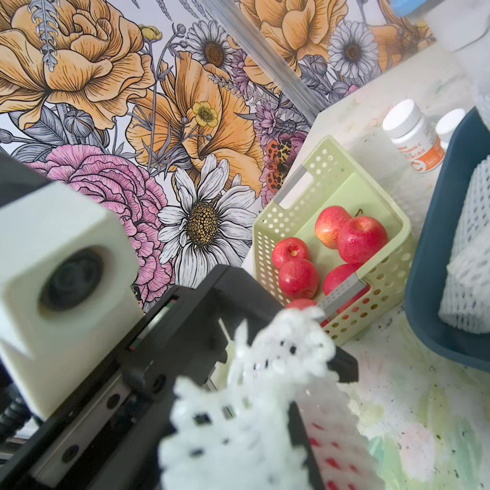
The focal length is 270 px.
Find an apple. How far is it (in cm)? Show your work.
Position in the image: (332, 218)
Endpoints: (323, 242), (339, 206)
Size in pixels = √((339 − 323)² + (242 − 206)²) = 39 px
True size ≈ 5.2 cm
Depth = focal length × true size / size in pixels = 270 × 5.2 / 39 = 36.0 cm
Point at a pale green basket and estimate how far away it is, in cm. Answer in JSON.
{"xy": [343, 186], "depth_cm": 49.4}
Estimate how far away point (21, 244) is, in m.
0.063
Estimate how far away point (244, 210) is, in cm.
74.2
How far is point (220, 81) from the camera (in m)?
0.694
